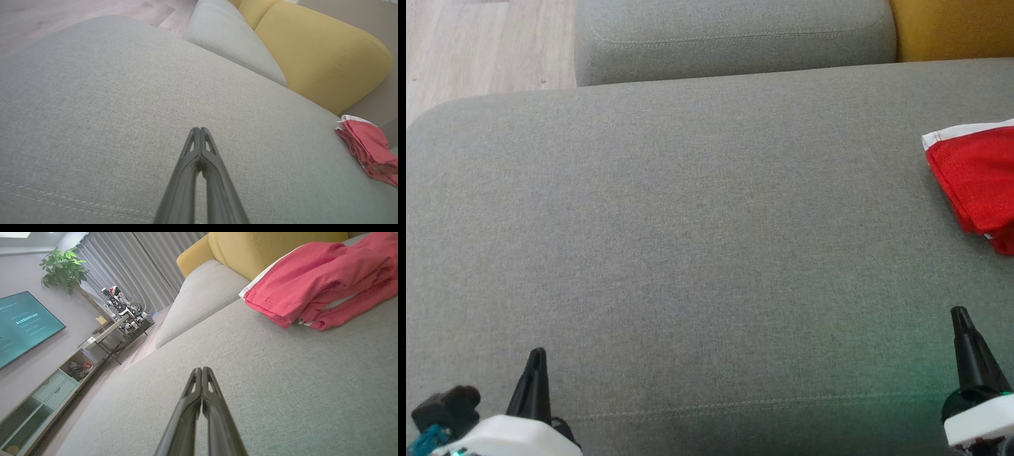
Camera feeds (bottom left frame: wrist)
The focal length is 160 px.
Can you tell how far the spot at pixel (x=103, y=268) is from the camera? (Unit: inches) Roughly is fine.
146 in or so.
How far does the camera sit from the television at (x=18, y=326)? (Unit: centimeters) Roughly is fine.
Approximately 206 cm.
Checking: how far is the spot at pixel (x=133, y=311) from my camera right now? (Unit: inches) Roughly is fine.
I'd say 121 in.
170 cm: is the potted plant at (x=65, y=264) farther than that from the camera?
Yes
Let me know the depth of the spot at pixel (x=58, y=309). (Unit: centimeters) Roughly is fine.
Depth: 281 cm.
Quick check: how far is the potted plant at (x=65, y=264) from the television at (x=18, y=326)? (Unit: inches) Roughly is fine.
~64 in
